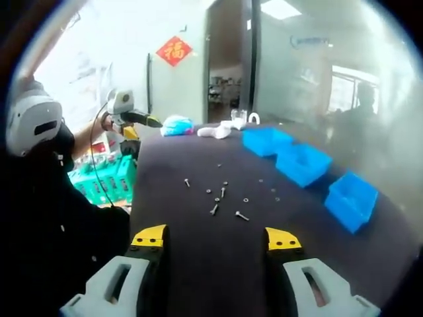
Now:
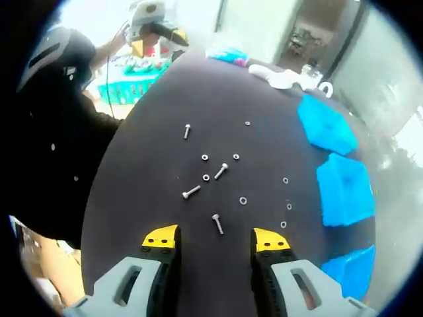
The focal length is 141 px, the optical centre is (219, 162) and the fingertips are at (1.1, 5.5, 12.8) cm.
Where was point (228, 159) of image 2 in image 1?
[222, 186]
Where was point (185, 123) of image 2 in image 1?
[183, 179]
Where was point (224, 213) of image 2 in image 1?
[240, 210]
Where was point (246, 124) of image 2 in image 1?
[218, 166]
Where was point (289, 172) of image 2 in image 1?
[261, 175]
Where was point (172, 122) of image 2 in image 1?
[172, 182]
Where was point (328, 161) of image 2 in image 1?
[278, 157]
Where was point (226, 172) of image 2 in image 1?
[225, 192]
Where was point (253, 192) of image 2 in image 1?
[248, 194]
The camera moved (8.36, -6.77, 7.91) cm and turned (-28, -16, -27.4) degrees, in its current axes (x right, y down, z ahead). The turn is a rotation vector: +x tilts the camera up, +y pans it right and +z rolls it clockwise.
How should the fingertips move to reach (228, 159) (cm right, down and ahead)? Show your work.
Match in image 1: (222, 186)
Lens distortion: small
Corrected for the turn = (222, 186) rotated by (28, 16, 27.4) degrees = (268, 126)
Parallax in x = 268 - 228 = 40 px
Pixels from centre = 268 - 219 = 49 px
Depth = (focal length * move right - pixels from centre * move ahead) / parallax = (141 * 8.36 - 49 * 7.91) / 40 = (1178.76 - 387.59) / 40 = 791.17 / 40 = 19.8 cm
Right of the camera = (x - centre x) * depth / focal length = (228 - 219) * 19.8 / 141 = 1.3 cm
Down from the camera = (y - centre y) * depth / focal length = (159 - 162) * 19.8 / 141 = -0.4 cm
Offset = (right, down, depth) - fingertips = (1.3, -0.4, 19.8) - (1.1, 5.5, 12.8) = (0.2, -5.9, 7.0) cm
Would closing now pinch that exact spot? no
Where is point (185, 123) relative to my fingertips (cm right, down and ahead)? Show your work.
Match in image 1: (183, 179)
Lens distortion: small
Corrected for the turn = (183, 179) rotated by (28, 16, 27.4) degrees = (234, 100)
Parallax in x = 234 - 185 = 49 px
Pixels from centre = 234 - 219 = 15 px
Depth = (focal length * move right - pixels from centre * move ahead) / parallax = (141 * 8.36 - 15 * 7.91) / 49 = (1178.76 - 118.65) / 49 = 1060.11 / 49 = 21.6 cm
Right of the camera ≈ -5.5 cm
Down from the camera ≈ -6.3 cm
Offset = (right, down, depth) - fingertips = (-5.5, -6.3, 21.6) - (1.1, 5.5, 12.8) = (-6.6, -11.8, 8.8) cm
Would closing now pinch that exact spot? no
